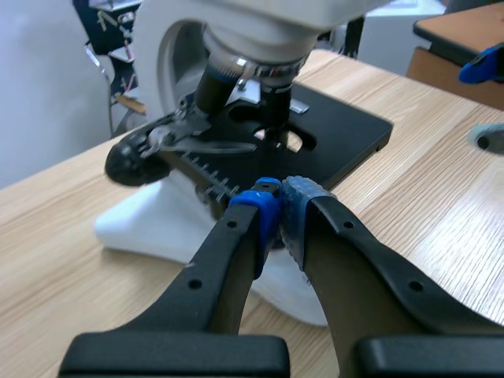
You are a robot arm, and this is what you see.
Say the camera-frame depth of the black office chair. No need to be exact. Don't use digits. forty-three inches
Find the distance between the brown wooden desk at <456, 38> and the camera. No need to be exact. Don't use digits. thirty-four inches
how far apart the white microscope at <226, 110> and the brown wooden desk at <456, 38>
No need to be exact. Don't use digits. thirty-six inches
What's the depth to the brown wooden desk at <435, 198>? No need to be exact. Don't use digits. seventeen inches
